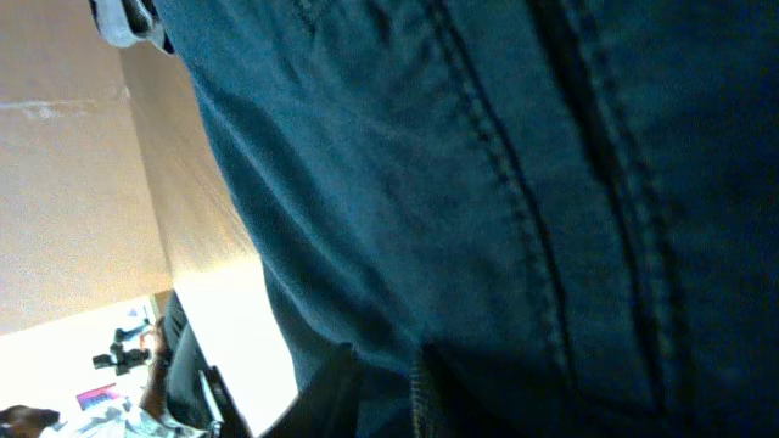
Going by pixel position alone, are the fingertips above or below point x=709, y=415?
above
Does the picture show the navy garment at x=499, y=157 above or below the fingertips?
above
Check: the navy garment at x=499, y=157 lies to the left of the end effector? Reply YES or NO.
NO
